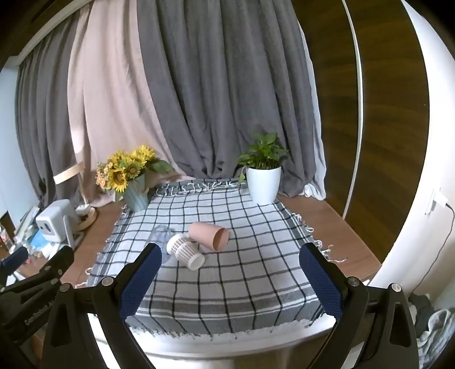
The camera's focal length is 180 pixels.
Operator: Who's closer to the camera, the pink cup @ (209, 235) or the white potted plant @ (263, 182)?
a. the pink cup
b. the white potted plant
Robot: a.
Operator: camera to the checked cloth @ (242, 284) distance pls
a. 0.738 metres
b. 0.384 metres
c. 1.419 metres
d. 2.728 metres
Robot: b.
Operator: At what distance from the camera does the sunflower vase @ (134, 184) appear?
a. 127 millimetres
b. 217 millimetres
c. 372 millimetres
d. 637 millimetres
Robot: d.
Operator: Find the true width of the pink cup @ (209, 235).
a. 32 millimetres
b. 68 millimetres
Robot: b.
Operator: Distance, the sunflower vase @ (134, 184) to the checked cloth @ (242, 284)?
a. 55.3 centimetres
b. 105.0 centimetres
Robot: a.
